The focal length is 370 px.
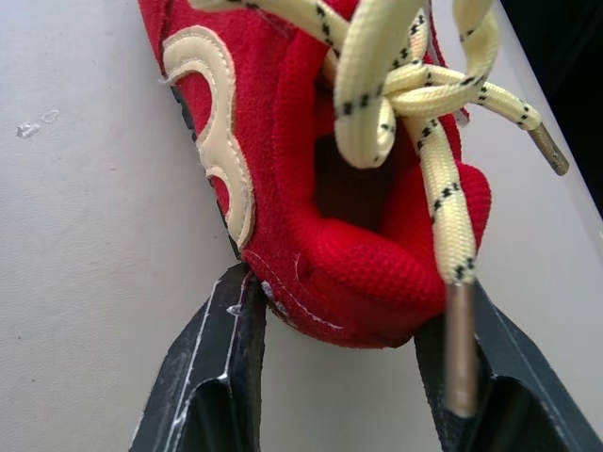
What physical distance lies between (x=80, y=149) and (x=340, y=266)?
0.307 feet

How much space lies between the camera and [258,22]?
0.067m

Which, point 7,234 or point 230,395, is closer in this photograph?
point 230,395

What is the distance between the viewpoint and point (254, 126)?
0.231 feet

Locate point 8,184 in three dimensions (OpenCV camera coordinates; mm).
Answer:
(-82, -12, 101)

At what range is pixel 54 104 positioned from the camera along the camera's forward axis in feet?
0.367

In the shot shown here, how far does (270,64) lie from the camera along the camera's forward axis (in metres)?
0.065

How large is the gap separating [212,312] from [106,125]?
77 mm

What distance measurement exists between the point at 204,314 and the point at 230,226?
0.021m

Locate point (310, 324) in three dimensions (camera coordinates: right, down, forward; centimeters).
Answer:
(0.2, 2.0, 7.8)

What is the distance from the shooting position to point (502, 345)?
6.3 centimetres

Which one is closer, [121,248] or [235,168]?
[235,168]

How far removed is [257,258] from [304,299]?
0.015 metres

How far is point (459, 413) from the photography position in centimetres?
6.2

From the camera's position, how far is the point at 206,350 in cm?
6.6

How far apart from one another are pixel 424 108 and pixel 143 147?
0.088 metres

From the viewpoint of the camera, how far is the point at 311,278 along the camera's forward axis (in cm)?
6.6

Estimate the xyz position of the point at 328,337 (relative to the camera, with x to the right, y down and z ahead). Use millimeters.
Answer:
(6, 23, 76)

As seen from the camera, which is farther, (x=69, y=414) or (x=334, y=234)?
(x=69, y=414)

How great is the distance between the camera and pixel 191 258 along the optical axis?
0.357ft
